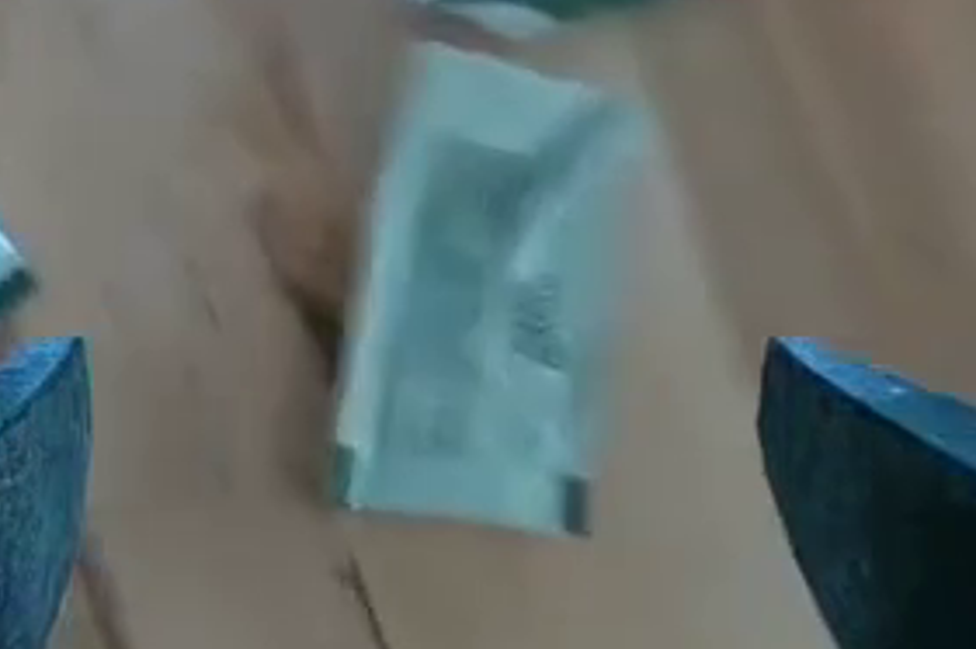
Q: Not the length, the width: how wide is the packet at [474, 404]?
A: 3.4 cm
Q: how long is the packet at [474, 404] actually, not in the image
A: 6.0 cm
